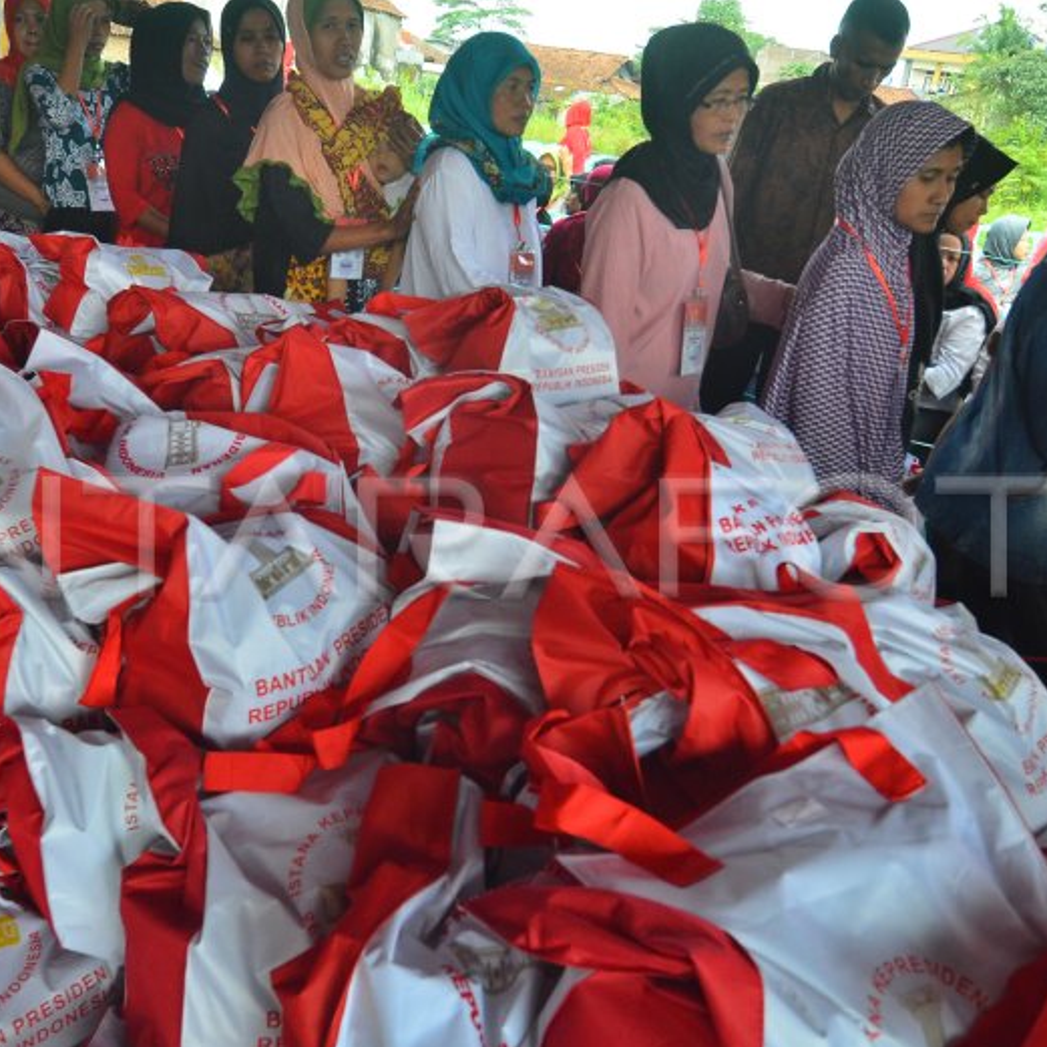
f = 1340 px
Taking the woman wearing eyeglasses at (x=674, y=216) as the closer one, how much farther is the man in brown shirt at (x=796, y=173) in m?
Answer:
approx. 0.81m
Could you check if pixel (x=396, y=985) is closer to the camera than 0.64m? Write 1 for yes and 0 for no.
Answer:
0
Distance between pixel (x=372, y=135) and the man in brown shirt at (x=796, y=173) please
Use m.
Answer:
approx. 1.01m
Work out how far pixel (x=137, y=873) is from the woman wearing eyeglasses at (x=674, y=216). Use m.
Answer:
approx. 1.55m
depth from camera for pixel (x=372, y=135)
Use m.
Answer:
approx. 2.84m
